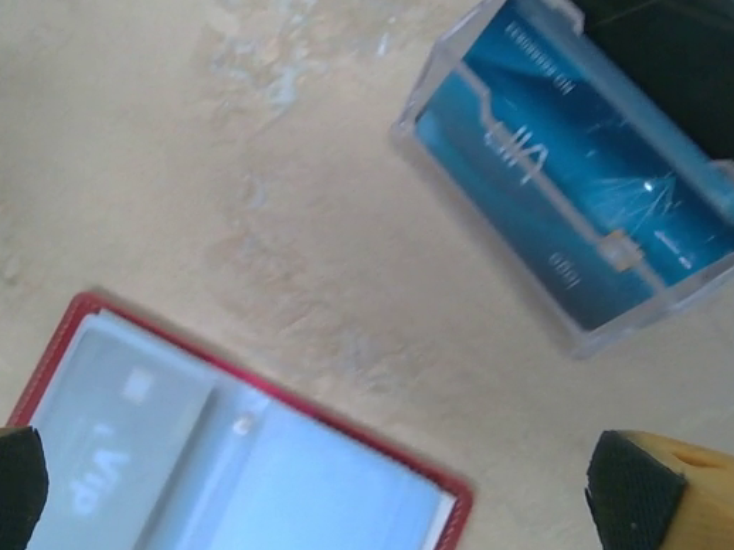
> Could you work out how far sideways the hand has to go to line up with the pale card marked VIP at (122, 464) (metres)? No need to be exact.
0.07 m left
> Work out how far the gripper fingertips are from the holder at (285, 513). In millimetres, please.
103 mm
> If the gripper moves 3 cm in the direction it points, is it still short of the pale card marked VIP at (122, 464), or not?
Yes
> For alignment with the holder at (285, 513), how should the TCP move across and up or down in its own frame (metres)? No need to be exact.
0.01 m left, then 0.09 m down
